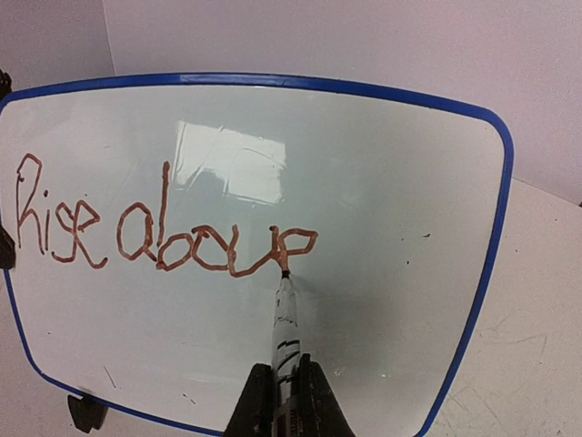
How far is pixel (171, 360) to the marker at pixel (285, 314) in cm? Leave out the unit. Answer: 8.6
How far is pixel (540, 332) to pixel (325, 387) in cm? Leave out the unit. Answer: 31.7
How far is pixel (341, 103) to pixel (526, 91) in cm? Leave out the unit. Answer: 47.0
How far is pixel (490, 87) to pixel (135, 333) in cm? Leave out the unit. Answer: 55.7
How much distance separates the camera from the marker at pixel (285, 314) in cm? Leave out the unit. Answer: 12.2
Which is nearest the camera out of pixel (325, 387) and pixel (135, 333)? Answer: pixel (325, 387)
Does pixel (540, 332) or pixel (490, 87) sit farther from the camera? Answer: pixel (490, 87)
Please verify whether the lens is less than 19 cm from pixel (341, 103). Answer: yes
